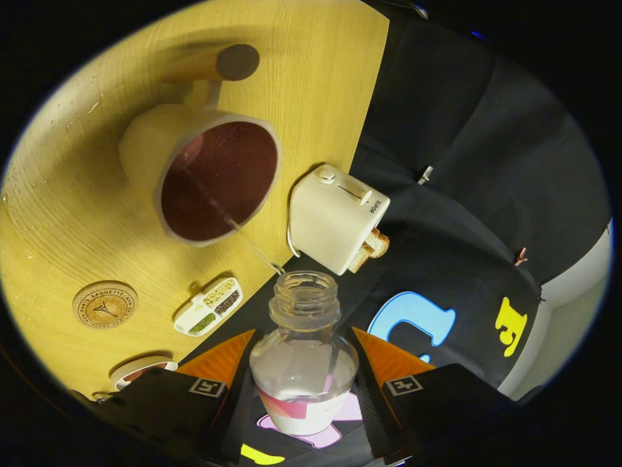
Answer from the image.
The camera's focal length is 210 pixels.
Q1. How far off is the cream toy toaster located at 337,217 from point 208,218?
A1. Approximately 260 millimeters.

Q2. Please tell me the depth of the white compartmented tray located at 209,306 as seen from the camera.
A2. Approximately 333 millimeters.

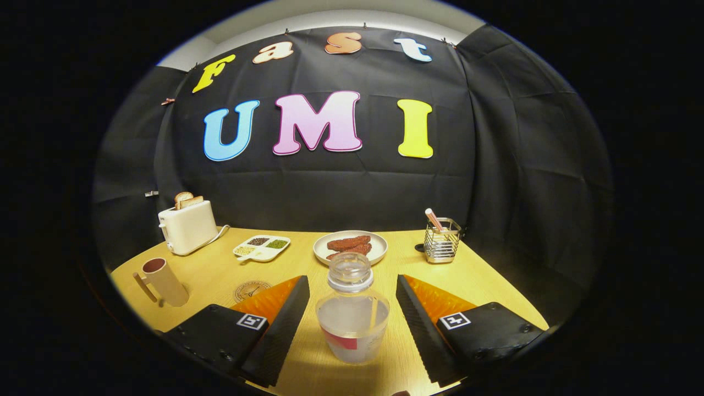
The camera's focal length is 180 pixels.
Q3. How far off is the desk located at 220,275 from the coaster located at 251,290?
A3. Approximately 114 millimeters.

Q4. Please tell me the depth of the coaster located at 251,290 as seen from the camera.
A4. Approximately 274 millimeters.

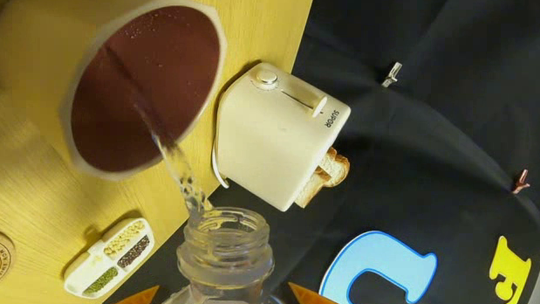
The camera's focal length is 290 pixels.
Q5. How far off is the small seed tray located at 110,258 from point 408,158?
A5. Approximately 835 millimeters.

Q6. Please tell me the depth of the white toaster located at 281,134 as seen from the camera.
A6. Approximately 360 millimeters.

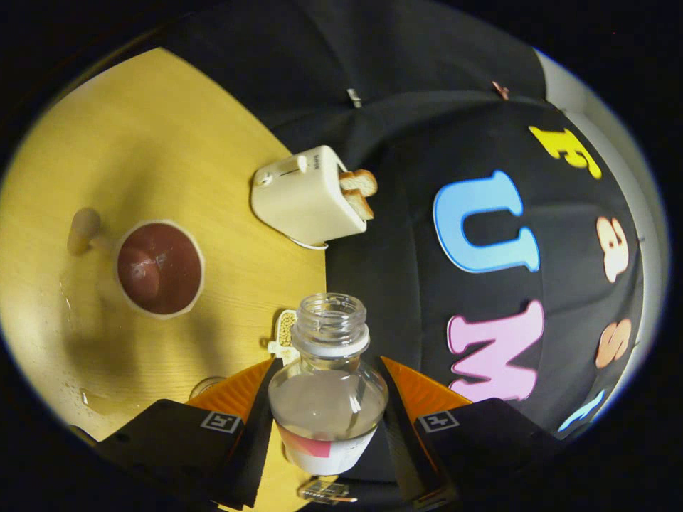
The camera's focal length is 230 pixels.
Q7. How far off is point 429,316 from the table located at 170,142?
A7. Approximately 673 millimeters.

Q8. Please tell me the depth of point 361,146 as seen from the camera.
A8. Approximately 835 millimeters.

